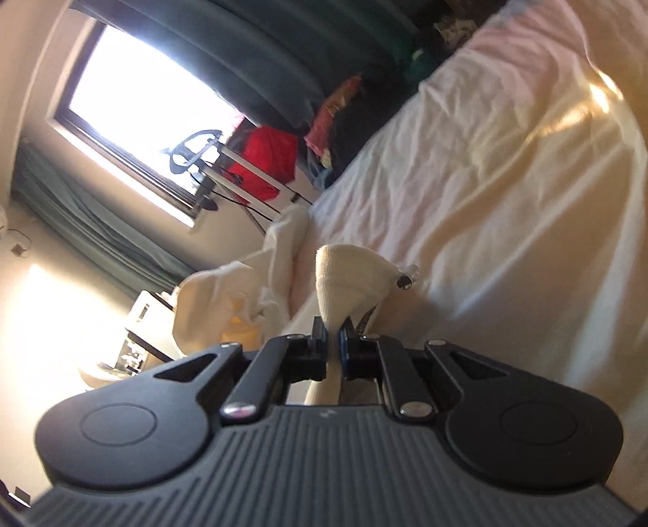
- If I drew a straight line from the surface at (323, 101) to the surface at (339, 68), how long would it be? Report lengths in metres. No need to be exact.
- 0.18 metres
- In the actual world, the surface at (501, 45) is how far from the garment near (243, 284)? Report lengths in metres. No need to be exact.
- 0.57 metres
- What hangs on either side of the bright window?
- Dark grey-blue curtains
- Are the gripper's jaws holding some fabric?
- Yes, a piece of cream-coloured fabric is pinched between the jaws.
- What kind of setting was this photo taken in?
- It looks like an indoor room, with a large pale cloth surface like a bed.
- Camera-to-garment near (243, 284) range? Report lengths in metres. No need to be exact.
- 0.46 metres
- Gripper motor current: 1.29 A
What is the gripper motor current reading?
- The gripper motor current is 1.29 A.
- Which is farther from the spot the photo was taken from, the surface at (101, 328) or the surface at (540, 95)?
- the surface at (101, 328)
